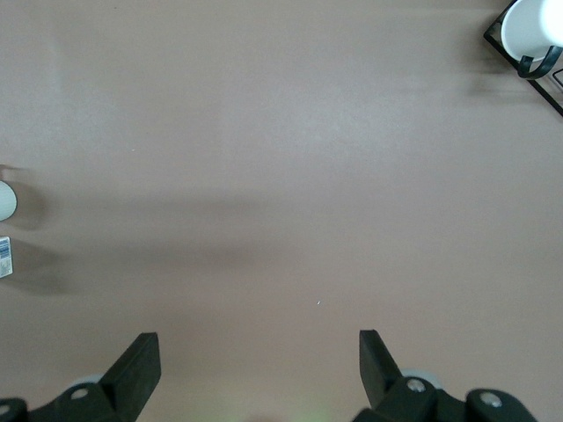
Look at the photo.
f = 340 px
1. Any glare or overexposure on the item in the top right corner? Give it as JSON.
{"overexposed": true, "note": "bright blown-out patch on the white item"}
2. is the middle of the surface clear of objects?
Yes, it's clear.
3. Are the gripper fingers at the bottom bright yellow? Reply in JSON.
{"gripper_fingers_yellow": false, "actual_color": "black"}
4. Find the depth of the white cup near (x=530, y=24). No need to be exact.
46cm
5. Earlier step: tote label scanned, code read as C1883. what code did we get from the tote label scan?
The tote label scan read C1883.
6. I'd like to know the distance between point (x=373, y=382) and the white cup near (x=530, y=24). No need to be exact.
56cm
